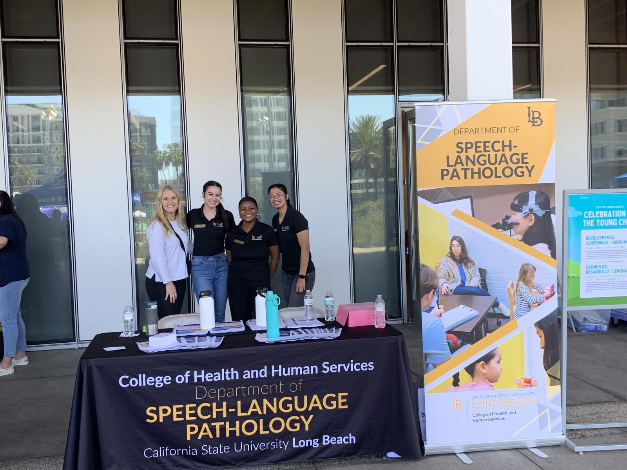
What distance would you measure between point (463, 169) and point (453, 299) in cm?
77

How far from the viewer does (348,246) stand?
6332 millimetres

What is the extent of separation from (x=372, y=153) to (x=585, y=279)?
3364 mm

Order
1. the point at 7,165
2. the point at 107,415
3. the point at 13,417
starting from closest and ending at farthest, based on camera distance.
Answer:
the point at 107,415 → the point at 13,417 → the point at 7,165

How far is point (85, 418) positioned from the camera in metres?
2.82

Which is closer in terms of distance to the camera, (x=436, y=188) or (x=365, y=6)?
(x=436, y=188)

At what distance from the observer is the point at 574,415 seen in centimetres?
383

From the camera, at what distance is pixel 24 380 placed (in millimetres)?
4867

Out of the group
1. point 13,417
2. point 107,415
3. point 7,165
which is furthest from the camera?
point 7,165

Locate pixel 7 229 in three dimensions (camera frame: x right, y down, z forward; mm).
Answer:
(-2636, -49, 4801)

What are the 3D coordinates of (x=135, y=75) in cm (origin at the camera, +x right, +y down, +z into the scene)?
(-191, -172, 598)

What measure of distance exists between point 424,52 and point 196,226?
3564 mm

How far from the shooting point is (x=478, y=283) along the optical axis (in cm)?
327

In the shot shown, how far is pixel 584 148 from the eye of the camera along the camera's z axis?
6.75 metres

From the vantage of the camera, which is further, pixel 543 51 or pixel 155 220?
pixel 543 51

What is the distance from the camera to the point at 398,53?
6.45 m

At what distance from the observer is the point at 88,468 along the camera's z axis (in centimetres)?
281

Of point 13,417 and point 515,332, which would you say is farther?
point 13,417

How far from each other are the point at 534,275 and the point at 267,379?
65.6 inches

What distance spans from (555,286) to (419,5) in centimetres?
435

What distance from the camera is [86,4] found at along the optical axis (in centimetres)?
579

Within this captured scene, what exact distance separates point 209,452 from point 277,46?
15.0 feet

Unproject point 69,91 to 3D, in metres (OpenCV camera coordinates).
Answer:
(-2.53, -1.48, 5.78)
